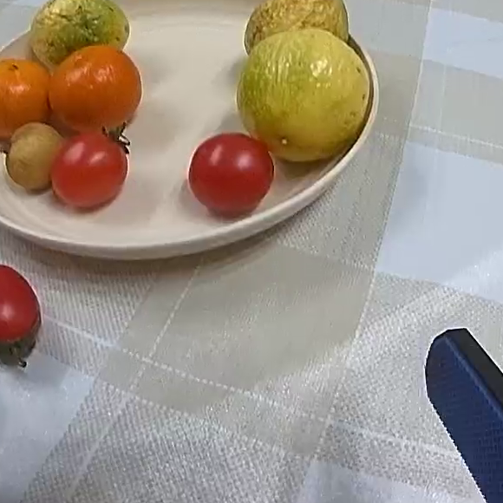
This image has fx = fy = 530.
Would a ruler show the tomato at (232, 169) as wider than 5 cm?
no
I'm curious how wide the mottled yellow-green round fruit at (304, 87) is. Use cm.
about 5.0 cm
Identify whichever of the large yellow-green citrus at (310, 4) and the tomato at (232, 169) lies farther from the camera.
the large yellow-green citrus
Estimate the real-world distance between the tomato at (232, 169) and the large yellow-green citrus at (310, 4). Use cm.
about 9.2 cm
